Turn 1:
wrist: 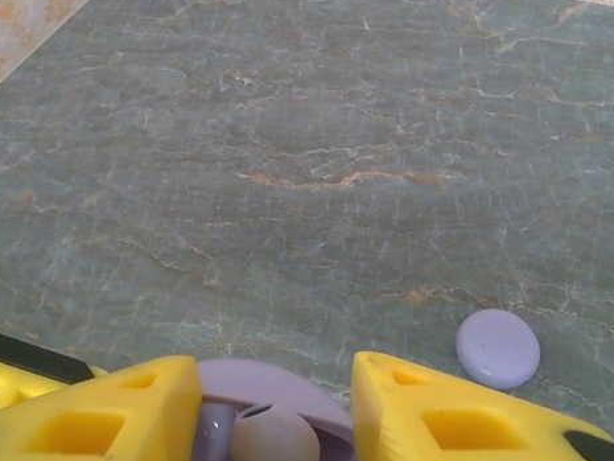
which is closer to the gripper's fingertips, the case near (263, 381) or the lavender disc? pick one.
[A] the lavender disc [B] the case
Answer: B
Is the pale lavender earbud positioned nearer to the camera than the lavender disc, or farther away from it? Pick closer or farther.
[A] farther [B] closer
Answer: B
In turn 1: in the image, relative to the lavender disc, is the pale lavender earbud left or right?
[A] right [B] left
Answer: B
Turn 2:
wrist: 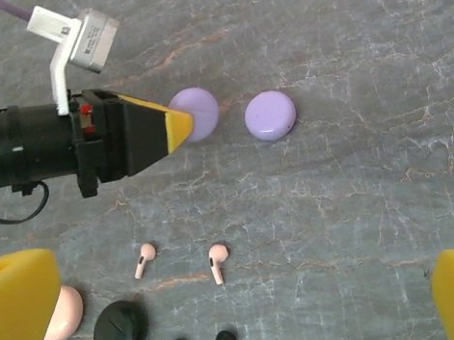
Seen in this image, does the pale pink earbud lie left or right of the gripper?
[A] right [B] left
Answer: B
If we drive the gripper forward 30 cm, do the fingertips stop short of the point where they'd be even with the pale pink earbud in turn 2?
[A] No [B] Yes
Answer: A
